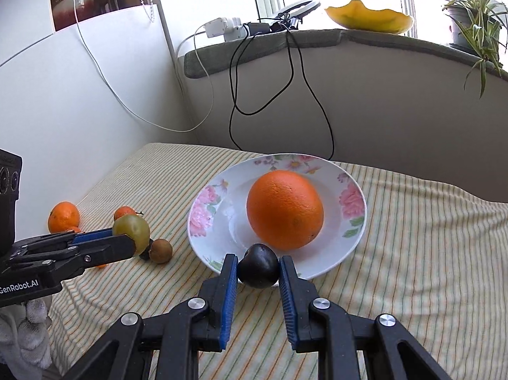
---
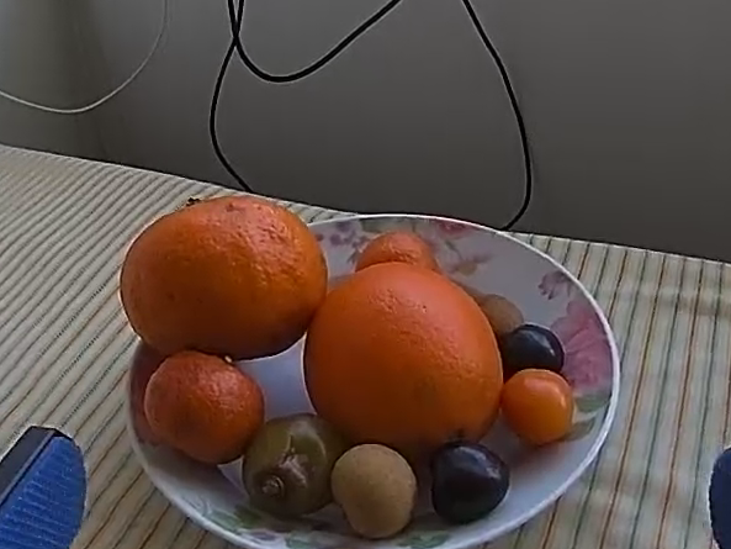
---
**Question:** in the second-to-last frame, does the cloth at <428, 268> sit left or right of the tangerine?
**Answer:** right

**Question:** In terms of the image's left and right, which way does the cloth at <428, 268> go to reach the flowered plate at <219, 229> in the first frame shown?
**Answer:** left

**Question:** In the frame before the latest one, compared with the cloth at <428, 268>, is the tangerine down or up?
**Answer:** up

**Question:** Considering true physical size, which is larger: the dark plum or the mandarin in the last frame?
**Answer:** the mandarin

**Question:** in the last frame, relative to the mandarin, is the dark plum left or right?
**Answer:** right

